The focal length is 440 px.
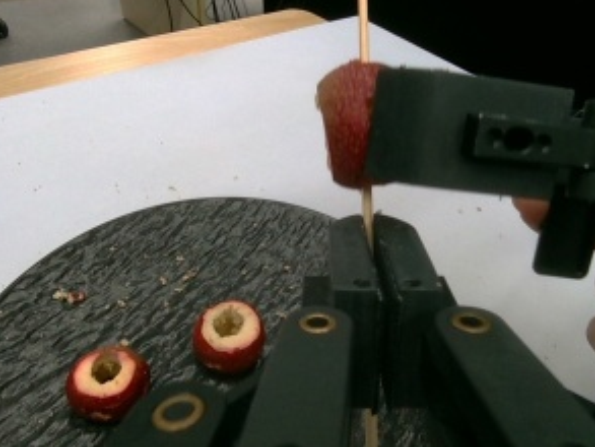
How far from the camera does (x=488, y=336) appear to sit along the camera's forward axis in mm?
65

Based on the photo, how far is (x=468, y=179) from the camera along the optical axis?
93 millimetres

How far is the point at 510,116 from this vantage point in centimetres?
8.9

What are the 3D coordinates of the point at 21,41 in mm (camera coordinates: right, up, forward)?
(-998, 659, 1642)

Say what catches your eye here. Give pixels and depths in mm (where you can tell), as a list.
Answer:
- ring [348, 122]
- plate [197, 248]: 237 mm

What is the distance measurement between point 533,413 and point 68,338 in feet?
0.638

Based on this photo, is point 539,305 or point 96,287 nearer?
point 96,287

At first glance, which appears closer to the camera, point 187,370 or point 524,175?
point 524,175

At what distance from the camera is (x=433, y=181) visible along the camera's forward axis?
0.094 meters

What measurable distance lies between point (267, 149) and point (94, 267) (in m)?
0.156

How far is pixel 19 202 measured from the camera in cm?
27.0

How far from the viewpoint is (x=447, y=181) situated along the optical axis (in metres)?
0.094

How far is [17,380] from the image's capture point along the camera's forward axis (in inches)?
6.99

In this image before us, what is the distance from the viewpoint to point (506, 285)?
256 millimetres

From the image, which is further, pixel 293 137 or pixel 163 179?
pixel 293 137

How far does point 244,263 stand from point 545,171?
0.168 meters

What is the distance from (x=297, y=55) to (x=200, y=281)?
12.12 inches

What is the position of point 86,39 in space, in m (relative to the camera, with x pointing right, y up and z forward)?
(-0.796, 0.696, 1.704)
